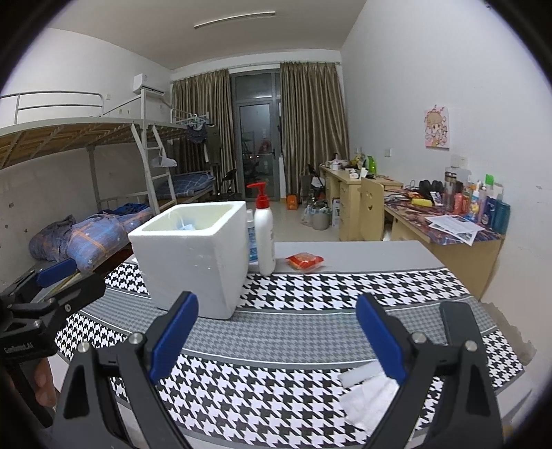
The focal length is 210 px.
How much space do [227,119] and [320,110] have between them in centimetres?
164.1

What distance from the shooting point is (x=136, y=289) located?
0.397 meters

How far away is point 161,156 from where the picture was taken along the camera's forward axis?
180.7cm

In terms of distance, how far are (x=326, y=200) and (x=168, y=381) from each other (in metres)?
2.845

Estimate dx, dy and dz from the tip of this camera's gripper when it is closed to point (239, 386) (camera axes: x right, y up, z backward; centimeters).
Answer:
(-4.7, -15.0, -8.3)

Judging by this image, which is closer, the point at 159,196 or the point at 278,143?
the point at 159,196

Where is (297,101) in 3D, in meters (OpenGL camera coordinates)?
(0.369, 2.314, -3.114)

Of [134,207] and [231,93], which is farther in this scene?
[231,93]

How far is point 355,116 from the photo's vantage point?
2.721m

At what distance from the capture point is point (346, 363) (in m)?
0.235

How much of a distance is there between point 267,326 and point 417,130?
1765 millimetres

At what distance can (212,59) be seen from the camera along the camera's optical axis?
9.284 ft

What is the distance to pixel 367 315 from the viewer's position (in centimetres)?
9.5

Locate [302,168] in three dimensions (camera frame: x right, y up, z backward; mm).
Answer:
(454, 1158, -3524)

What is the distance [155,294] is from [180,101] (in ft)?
13.879

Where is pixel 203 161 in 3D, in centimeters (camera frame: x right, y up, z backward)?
(-134.0, 136.8, -356.0)

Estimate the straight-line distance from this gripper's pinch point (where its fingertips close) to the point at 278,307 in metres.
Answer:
0.242

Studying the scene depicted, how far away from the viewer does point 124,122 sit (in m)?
1.289

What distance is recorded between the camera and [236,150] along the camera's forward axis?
3.627m

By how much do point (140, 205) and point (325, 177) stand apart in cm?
250.8

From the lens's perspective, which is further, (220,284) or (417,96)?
(417,96)

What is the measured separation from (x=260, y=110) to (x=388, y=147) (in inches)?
99.29

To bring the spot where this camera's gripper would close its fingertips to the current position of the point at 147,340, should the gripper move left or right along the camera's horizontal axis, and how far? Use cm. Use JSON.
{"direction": "left", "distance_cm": 5.4}

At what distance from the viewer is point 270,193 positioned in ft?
12.976

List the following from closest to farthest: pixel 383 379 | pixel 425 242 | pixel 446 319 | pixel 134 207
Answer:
pixel 383 379 < pixel 446 319 < pixel 425 242 < pixel 134 207

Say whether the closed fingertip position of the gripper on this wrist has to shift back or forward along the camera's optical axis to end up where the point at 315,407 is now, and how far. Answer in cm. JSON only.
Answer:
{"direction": "forward", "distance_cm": 5.1}

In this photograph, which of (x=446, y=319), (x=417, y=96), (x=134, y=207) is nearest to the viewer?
(x=446, y=319)
